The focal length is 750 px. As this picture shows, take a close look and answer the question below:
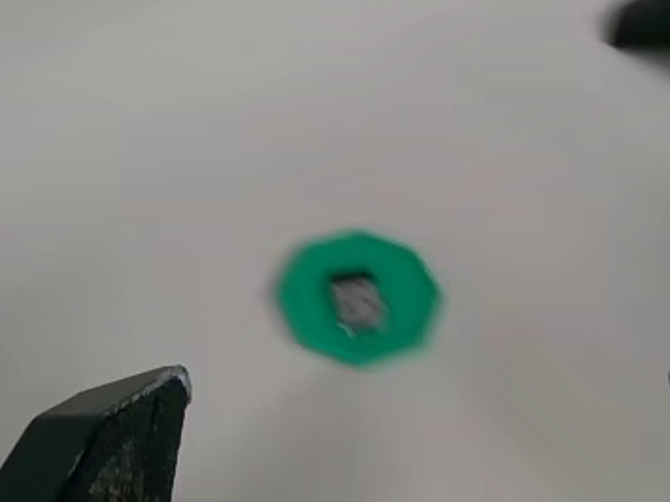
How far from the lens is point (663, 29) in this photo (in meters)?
0.330

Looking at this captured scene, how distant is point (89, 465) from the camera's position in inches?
2.68

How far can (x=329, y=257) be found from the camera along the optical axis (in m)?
0.230

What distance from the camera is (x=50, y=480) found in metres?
0.065

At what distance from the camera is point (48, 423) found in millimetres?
73

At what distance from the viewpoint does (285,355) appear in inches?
8.10

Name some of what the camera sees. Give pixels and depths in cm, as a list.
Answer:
- receiver (355, 301): 21.9 cm

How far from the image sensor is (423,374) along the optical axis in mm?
204
